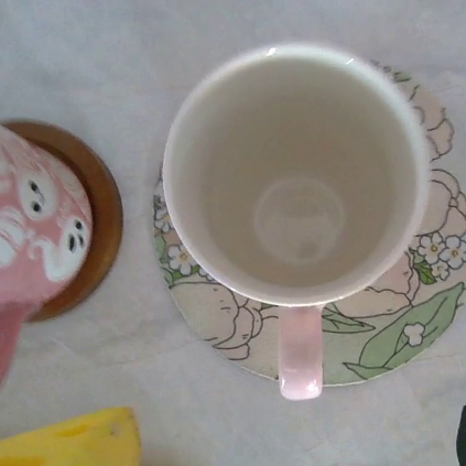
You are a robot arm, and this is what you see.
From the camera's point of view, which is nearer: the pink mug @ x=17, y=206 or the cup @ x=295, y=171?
pink mug
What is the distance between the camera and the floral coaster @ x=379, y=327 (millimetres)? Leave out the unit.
229
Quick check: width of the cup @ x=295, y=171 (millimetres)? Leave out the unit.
78
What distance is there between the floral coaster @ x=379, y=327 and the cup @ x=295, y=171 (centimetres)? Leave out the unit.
9.3
